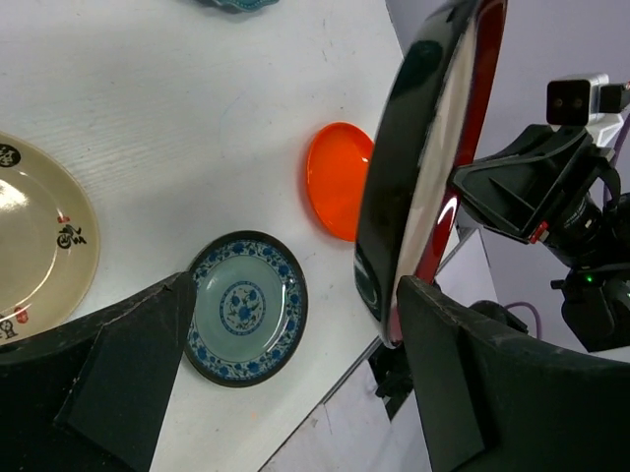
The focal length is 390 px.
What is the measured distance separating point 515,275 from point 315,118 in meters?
0.533

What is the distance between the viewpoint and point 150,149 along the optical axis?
338 millimetres

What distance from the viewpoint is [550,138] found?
31.7 cm

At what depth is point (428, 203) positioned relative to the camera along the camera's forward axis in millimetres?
283

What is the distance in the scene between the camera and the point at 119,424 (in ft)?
0.312

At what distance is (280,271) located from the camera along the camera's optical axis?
1.372ft

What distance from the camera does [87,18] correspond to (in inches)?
12.15

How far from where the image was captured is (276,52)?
1.447 feet

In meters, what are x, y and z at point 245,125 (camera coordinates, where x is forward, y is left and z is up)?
(0.407, 0.065, 0.121)

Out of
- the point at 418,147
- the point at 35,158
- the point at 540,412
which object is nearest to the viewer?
the point at 540,412

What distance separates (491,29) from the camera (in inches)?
9.07

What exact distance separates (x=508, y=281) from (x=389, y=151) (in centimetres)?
74.2

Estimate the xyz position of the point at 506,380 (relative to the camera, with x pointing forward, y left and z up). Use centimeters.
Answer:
(6.7, -3.5, -2.5)

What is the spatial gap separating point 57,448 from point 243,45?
1.376ft

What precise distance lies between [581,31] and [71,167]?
0.634 m

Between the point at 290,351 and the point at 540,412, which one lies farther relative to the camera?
the point at 290,351

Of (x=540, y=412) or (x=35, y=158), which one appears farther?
(x=35, y=158)

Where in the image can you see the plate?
[434,147]
